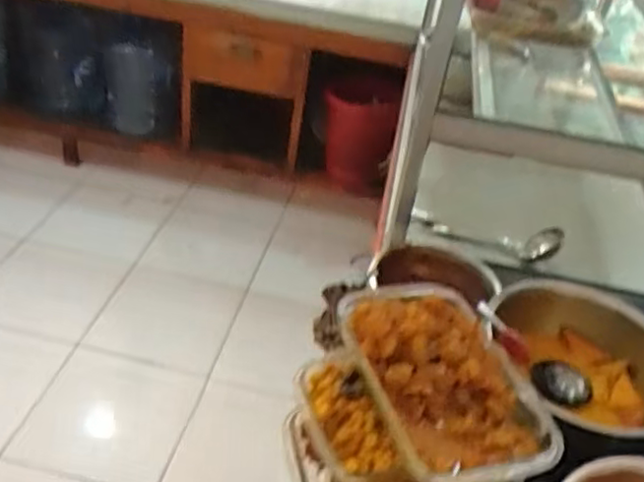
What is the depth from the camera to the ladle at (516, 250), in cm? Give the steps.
Edges: (411, 219), (565, 239)
Physical size parallel to the image plane ≈ 28.4 cm
Size in the image = √((565 − 411)² + (239 − 219)²) = 155 px
Focal length ≈ 670 px
Distance = focal length × physical size ÷ size in the image = 670 × 28.4 ÷ 155 = 122.8 cm
